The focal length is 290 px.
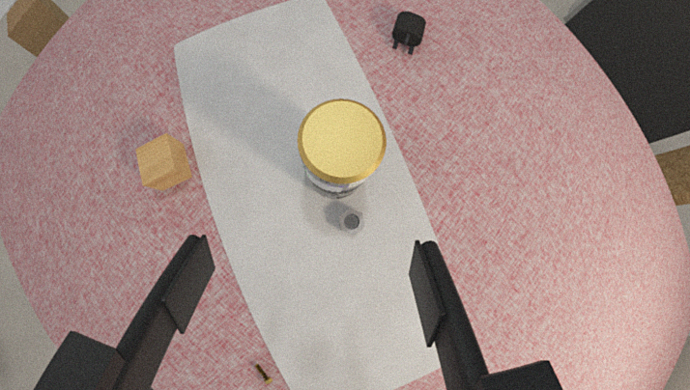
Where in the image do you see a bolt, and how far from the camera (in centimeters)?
[263, 374], 28.6 centimeters

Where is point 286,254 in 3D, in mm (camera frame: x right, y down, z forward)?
(-65, 66, 310)

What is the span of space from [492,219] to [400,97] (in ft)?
0.640

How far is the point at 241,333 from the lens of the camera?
29.7 centimetres

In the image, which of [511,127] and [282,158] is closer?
[282,158]

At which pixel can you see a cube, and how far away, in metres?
[162, 162], 0.266 metres

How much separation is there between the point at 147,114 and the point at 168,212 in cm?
14.1

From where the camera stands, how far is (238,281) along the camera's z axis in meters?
0.302

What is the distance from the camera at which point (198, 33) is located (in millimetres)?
333

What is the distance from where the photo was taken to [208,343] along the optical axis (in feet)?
0.955

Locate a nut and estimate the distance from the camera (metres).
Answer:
(357,215), 0.307 metres

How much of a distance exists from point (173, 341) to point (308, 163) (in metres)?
0.295

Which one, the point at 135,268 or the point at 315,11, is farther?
the point at 315,11

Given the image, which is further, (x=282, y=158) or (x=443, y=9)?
(x=443, y=9)

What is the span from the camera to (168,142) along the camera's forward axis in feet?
0.883

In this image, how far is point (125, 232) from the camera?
29.6 cm

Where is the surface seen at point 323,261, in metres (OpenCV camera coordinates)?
(-0.024, 0.073, 0.312)

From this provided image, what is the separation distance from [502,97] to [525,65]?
0.096m

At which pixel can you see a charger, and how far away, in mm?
(408, 30), 321 mm

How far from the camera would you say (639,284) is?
0.354 m

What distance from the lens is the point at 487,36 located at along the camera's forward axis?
1.216ft

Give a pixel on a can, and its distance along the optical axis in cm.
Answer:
[340, 146], 20.3 cm
